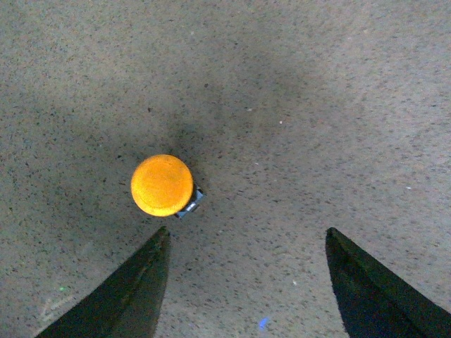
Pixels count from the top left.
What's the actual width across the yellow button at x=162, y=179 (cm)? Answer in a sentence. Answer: From the image, the width of the yellow button at x=162, y=179 is estimated at 3.7 centimetres.
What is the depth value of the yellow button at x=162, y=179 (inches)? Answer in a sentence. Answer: Seen from the camera, the yellow button at x=162, y=179 lies at a depth of 6.5 inches.
